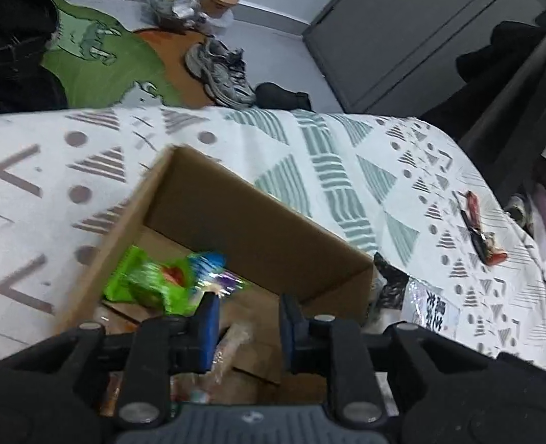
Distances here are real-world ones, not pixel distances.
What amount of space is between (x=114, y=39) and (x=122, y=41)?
26 mm

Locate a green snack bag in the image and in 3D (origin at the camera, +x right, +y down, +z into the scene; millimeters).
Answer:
[149,284], at (-75, 38, 222)

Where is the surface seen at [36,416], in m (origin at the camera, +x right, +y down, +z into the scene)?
(-0.041, 0.035, 0.051)

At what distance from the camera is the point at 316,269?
0.262 metres

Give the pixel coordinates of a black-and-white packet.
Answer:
(424, 304)

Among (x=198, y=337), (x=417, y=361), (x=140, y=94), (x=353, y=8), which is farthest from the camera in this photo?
(x=353, y=8)

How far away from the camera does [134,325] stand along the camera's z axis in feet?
0.763

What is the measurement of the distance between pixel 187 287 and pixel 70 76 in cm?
83.5

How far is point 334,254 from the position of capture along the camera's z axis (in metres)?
0.246

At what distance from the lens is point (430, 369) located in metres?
0.074

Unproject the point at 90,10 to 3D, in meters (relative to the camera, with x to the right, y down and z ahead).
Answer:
(-0.556, -0.652, 0.945)

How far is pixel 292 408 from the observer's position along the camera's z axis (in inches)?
2.47

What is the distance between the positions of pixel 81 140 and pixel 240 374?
215mm

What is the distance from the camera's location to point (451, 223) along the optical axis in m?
0.554

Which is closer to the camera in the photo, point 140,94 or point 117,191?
point 117,191

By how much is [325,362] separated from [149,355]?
0.047 meters

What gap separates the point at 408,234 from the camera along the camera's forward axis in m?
0.471

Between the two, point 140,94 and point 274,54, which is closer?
point 140,94

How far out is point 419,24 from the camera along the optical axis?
1205 millimetres

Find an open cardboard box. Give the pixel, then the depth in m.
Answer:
[256,217], 0.239 m
